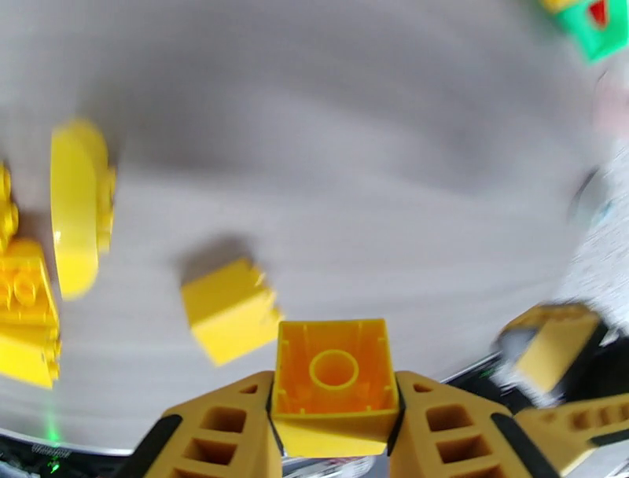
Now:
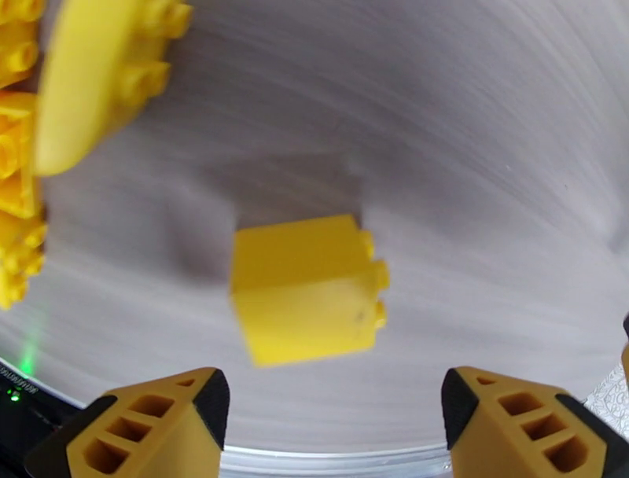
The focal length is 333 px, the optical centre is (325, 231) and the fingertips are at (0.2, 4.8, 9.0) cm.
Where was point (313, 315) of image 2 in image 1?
[237, 327]
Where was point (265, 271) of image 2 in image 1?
[205, 309]
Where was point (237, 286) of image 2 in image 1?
[192, 321]
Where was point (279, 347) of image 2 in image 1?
[226, 351]
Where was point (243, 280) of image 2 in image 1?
[194, 316]
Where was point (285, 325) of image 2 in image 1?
[224, 337]
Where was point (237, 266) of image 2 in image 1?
[188, 309]
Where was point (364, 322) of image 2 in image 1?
[266, 324]
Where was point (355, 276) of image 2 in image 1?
[254, 298]
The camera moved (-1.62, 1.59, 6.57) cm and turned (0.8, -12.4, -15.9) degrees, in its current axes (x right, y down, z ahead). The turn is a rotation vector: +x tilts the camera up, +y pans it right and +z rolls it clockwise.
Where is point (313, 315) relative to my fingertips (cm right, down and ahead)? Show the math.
Match in image 1: (237, 327)
Lens distortion: small, but there's too little parallax to triangulate reliably
Depth: about 8.7 cm
Right of the camera = (x - centre x) * depth / focal length = (313 - 325) * 8.7 / 333 = -0.3 cm
Down from the camera = (y - centre y) * depth / focal length = (315 - 231) * 8.7 / 333 = 2.2 cm
From the fingertips = (right, down, depth) - fingertips = (-0.3, 2.2, 8.7) - (0.2, 4.8, 9.0) = (-0.5, -2.6, -0.3) cm
Between the fingers? no
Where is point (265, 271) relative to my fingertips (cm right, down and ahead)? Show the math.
Match in image 1: (205, 309)
Lens distortion: too large to triangulate
Depth: about 8.7 cm
Right of the camera = (x - centre x) * depth / focal length = (265 - 325) * 8.7 / 333 = -1.6 cm
Down from the camera = (y - centre y) * depth / focal length = (271 - 231) * 8.7 / 333 = 1.0 cm
From the fingertips = (right, down, depth) - fingertips = (-1.6, 1.0, 8.7) - (0.2, 4.8, 9.0) = (-1.8, -3.8, -0.3) cm
Between the fingers? no
